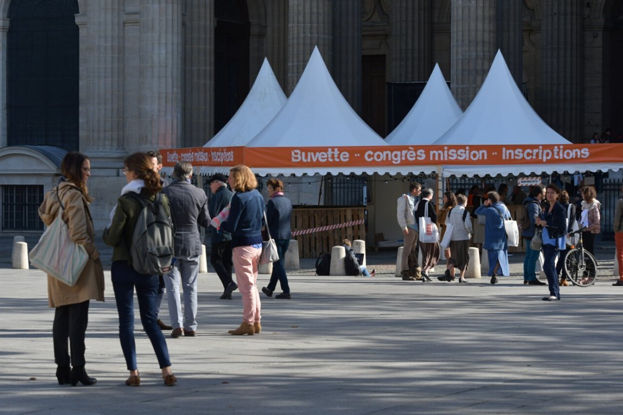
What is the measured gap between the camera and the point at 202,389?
9.28 meters

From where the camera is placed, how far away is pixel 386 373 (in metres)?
10.0

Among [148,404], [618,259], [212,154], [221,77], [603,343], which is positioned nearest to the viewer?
[148,404]

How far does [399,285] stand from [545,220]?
11.4 ft

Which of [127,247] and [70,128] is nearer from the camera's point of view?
[127,247]

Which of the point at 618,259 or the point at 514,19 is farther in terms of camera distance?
the point at 514,19

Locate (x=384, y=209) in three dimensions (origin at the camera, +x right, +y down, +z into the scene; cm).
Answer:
(178, 5, 2926)

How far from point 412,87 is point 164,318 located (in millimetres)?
21334

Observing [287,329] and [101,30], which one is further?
[101,30]

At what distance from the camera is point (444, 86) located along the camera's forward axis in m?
28.4

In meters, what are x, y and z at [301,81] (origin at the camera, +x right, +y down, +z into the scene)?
(-0.22, -2.79, 26.57)

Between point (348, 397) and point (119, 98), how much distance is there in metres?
27.5

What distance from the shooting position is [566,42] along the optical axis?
39921 mm

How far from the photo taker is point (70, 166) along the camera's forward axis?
9.75 meters

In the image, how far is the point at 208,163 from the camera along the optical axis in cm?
2545

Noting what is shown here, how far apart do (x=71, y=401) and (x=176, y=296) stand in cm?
365

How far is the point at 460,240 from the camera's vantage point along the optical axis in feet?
68.1

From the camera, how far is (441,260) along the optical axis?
25.7 metres

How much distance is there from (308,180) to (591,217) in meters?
13.1

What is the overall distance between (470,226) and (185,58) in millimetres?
17132

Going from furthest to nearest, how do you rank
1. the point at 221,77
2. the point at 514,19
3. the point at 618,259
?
1. the point at 221,77
2. the point at 514,19
3. the point at 618,259

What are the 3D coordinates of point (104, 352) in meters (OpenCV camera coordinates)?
(-1.94, 1.36, 11.35)

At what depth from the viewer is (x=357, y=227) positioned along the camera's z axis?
87.8 ft
